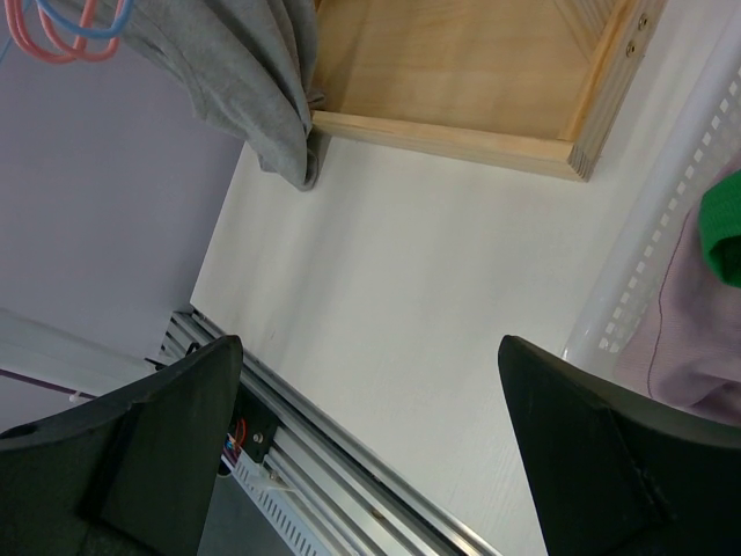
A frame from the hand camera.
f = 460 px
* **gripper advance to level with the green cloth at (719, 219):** 4 in
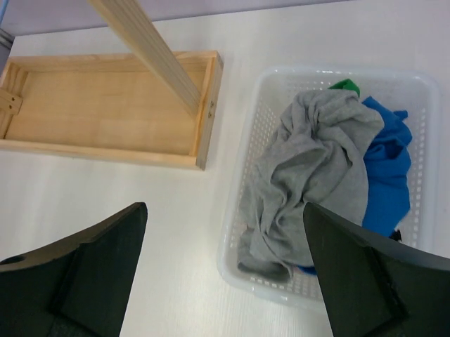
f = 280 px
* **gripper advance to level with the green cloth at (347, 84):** 11 in
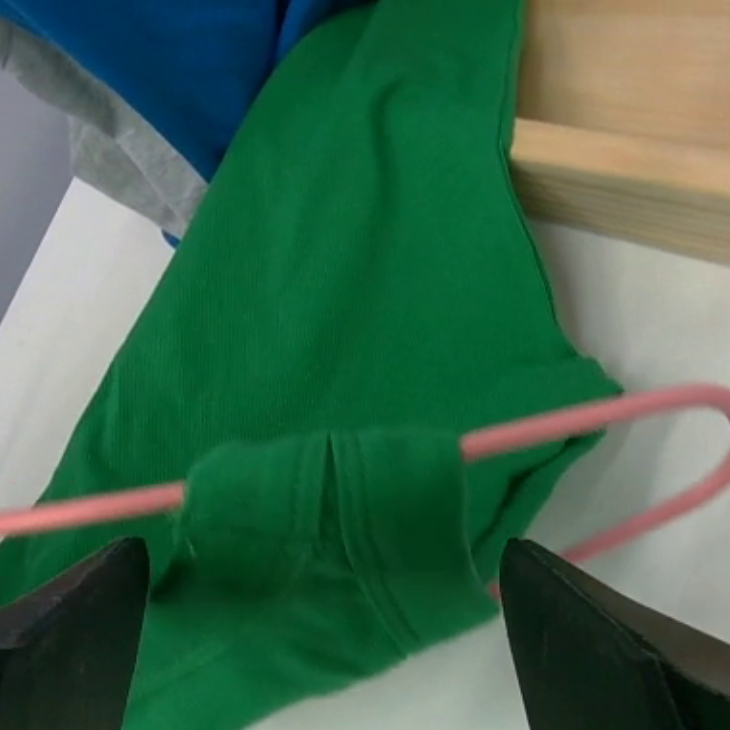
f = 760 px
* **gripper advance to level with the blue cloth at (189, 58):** 11 in
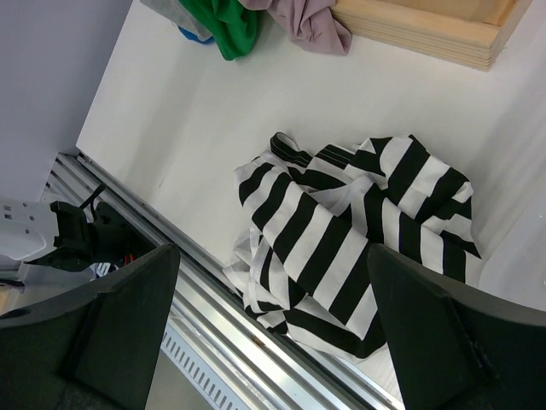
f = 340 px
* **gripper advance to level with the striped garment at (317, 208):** 5 in
